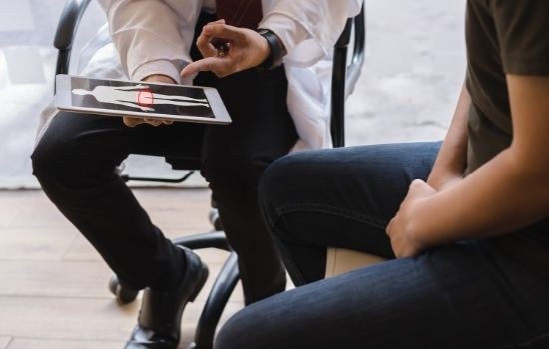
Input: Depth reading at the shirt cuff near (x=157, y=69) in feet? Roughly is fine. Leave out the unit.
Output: 6
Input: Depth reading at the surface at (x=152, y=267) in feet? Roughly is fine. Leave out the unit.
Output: 6
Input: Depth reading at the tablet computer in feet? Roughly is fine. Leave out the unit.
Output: 5
